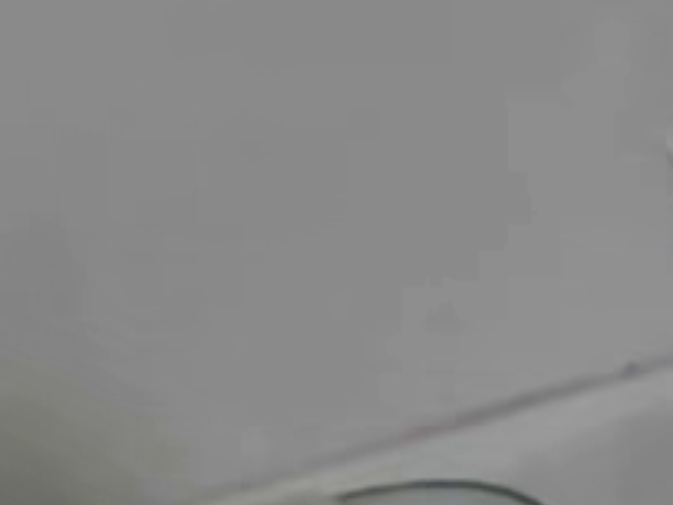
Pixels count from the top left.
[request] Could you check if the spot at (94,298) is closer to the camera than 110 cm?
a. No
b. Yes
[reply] b
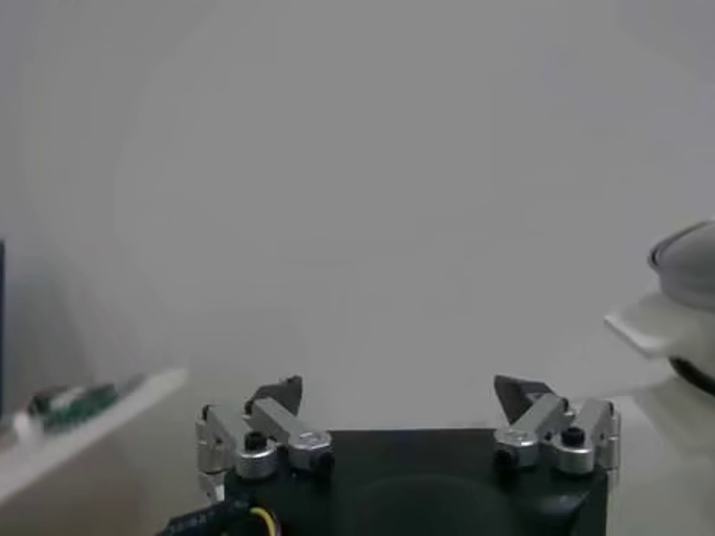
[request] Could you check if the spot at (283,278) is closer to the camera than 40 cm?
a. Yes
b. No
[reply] b
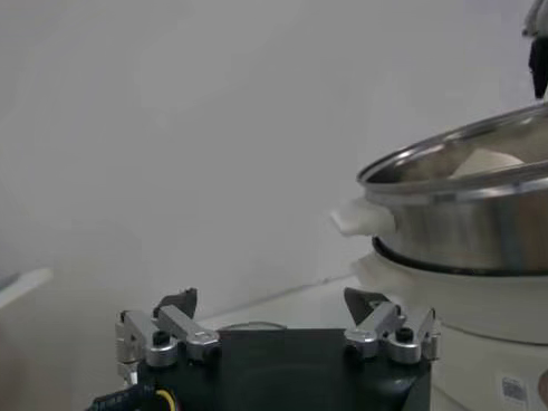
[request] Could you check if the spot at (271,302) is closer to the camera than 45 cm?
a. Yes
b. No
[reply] b
